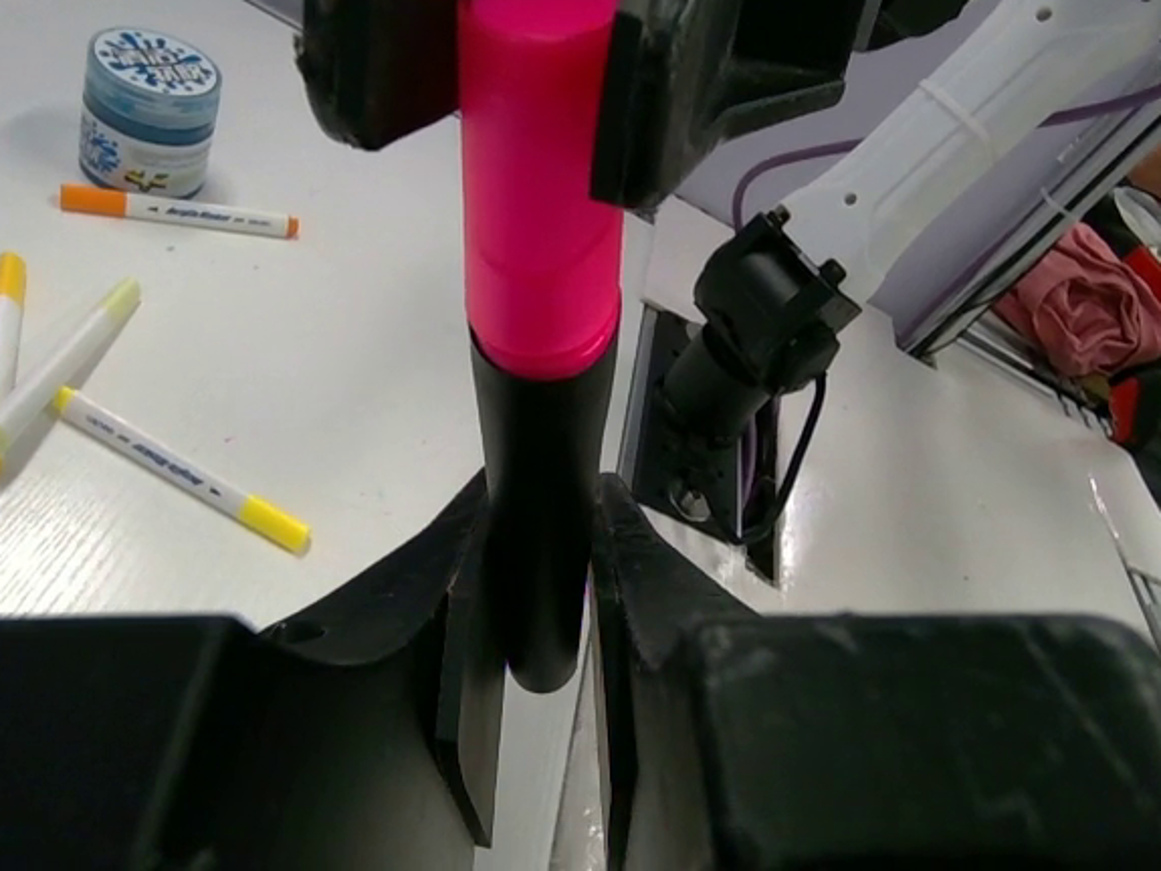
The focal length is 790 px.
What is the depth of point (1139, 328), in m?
0.943
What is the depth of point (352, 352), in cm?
44.2
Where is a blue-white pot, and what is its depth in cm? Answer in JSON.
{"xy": [152, 83], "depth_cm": 40.2}
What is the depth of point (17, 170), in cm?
41.5
